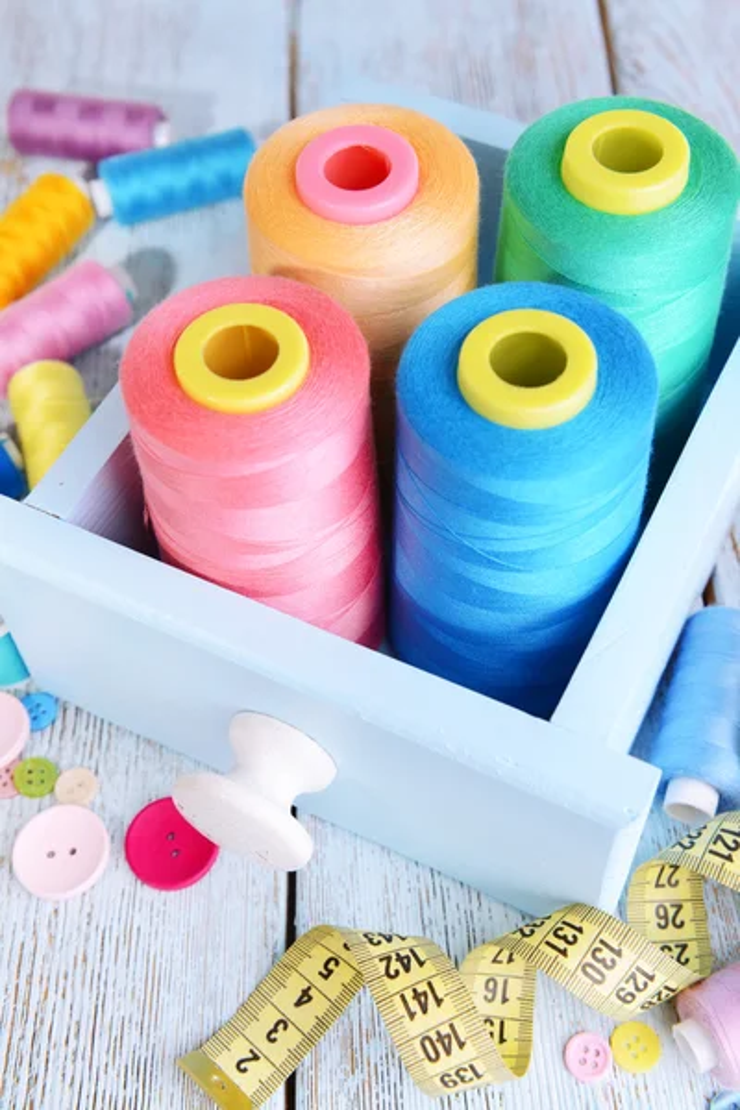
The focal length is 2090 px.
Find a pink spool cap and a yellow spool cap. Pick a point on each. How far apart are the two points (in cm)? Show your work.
Pink spool cap: pixel (357, 174), depth ≈ 49.3 cm
Yellow spool cap: pixel (528, 369), depth ≈ 45.8 cm
Difference across the image ≈ 6.2 cm
Depth difference = 49.3 - 45.8 = 3.5 cm
Distance = √(difference across the image² + depth difference²) = √(6.2² + 3.5²) = 7.1 cm
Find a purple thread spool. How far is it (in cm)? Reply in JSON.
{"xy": [82, 124], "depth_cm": 65.2}
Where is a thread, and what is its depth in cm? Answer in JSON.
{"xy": [517, 494], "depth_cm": 43.8}
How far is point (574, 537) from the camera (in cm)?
45.6
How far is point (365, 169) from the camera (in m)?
0.491
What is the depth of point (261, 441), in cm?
44.2
